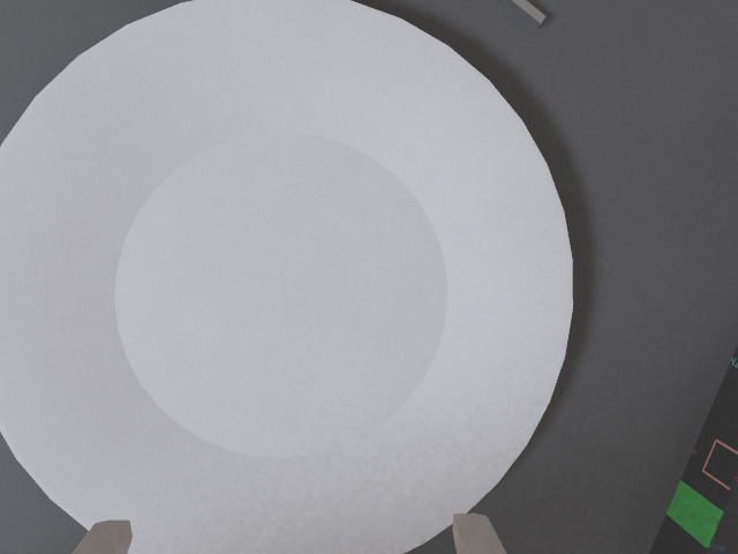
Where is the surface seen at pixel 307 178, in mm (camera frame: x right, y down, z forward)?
(-28, -44, 306)

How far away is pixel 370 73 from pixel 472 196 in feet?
0.233

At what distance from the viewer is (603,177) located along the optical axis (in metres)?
0.331

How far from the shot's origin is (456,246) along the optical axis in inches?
12.55

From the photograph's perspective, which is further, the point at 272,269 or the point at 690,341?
the point at 690,341

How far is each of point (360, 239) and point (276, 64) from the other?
8.4 centimetres

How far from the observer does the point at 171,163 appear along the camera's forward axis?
29.5cm

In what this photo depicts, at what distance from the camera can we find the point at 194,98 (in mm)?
287

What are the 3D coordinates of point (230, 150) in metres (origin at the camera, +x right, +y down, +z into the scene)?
(-0.061, -0.055, 0.299)

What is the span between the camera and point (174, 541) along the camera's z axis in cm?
30.8

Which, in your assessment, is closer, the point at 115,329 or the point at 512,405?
the point at 115,329

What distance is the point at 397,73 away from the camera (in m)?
0.294

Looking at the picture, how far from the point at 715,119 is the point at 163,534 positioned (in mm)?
326

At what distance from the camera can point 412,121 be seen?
11.89 inches

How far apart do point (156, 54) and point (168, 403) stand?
151mm

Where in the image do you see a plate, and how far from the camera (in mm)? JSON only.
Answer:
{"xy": [276, 282], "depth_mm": 311}

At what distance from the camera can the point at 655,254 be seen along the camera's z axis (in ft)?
1.119
